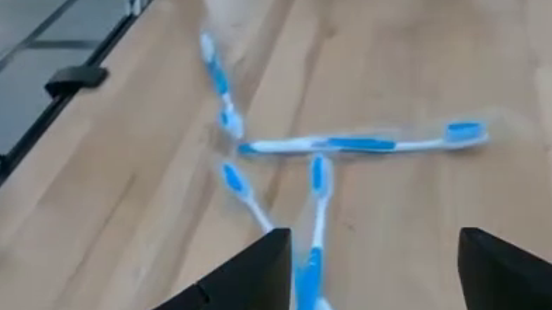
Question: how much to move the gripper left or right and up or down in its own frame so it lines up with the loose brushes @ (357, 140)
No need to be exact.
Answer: right by 1 centimeter, down by 4 centimeters

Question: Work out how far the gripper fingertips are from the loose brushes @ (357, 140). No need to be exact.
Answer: approximately 23 centimeters

